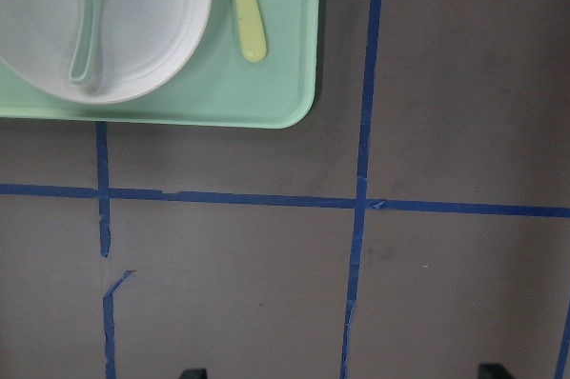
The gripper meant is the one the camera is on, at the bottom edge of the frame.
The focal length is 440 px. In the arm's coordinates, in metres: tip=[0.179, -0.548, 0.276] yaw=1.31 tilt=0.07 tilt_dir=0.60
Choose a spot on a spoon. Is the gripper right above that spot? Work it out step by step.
Spoon: at (86, 53)
Going straight down, the gripper lands at: (305, 234)
Gap right in the image ≈ -0.188 m
Gap up in the image ≈ 0.169 m
Image right, in the arm's axes = (cos(yaw), sin(yaw)) = (cos(1.31), sin(1.31)) = (0.258, 0.966)
Image up, in the arm's axes = (-sin(yaw), cos(yaw)) = (-0.966, 0.258)
Move = gap right × image right + gap up × image up = -0.188 × (0.258, 0.966) + 0.169 × (-0.966, 0.258) = (-0.212, -0.138) m
New position = tip + move = (0.179, -0.548) + (-0.212, -0.138) = (-0.033, -0.686) m
Distance to move = √((-0.212)² + (-0.138)²) = 0.253 m
Lined up (within 0.02 m)? 0.253 ≥ 0.02, so no
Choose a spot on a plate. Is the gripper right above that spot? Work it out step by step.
Plate: at (153, 26)
Going straight down, the gripper lands at: (305, 234)
Gap right in the image ≈ -0.127 m
Gap up in the image ≈ 0.191 m
Image right, in the arm's axes = (cos(yaw), sin(yaw)) = (cos(1.31), sin(1.31)) = (0.258, 0.966)
Image up, in the arm's axes = (-sin(yaw), cos(yaw)) = (-0.966, 0.258)
Move = gap right × image right + gap up × image up = -0.127 × (0.258, 0.966) + 0.191 × (-0.966, 0.258) = (-0.217, -0.073) m
New position = tip + move = (0.179, -0.548) + (-0.217, -0.073) = (-0.038, -0.621) m
Distance to move = √((-0.217)² + (-0.073)²) = 0.229 m
Lined up (within 0.02 m)? 0.229 ≥ 0.02, so no
